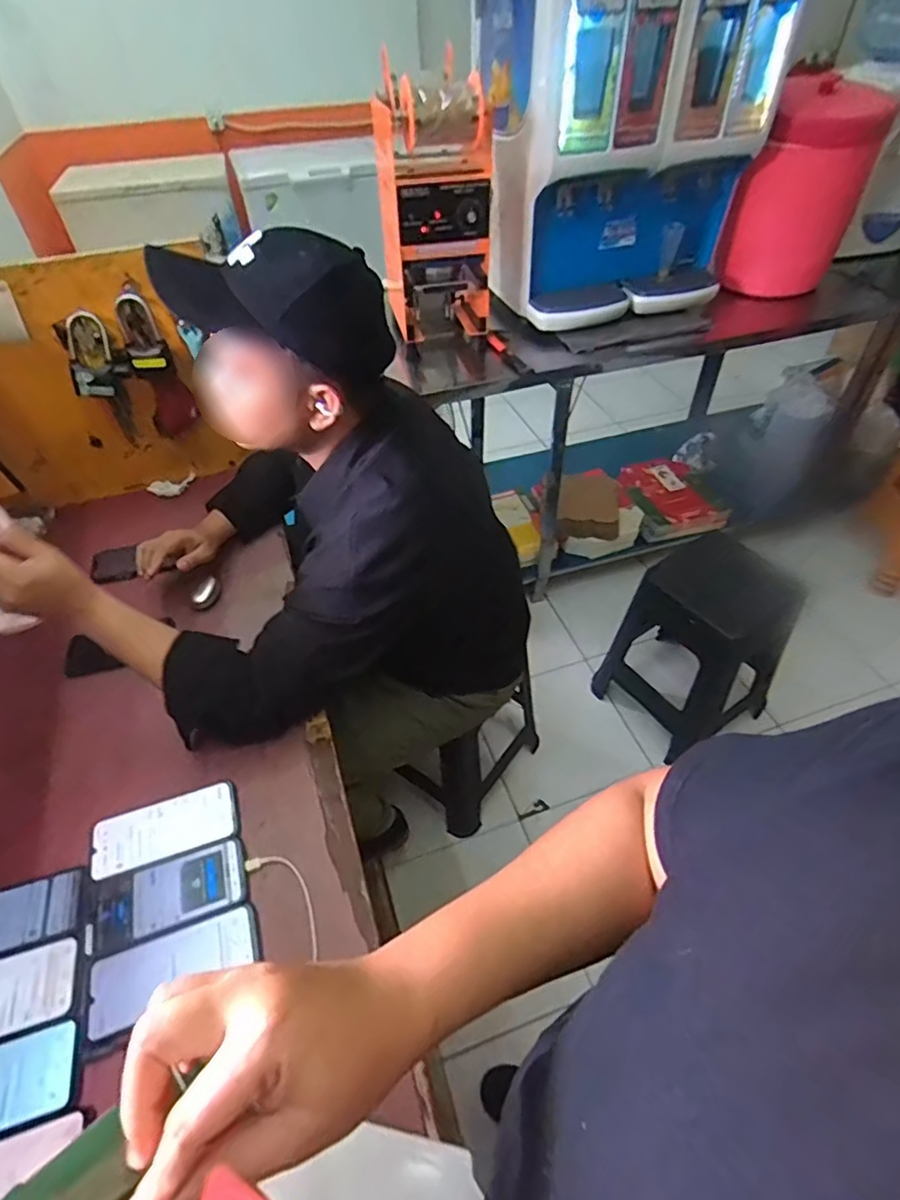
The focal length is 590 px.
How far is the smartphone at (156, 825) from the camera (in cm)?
70.9
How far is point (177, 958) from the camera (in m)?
0.606
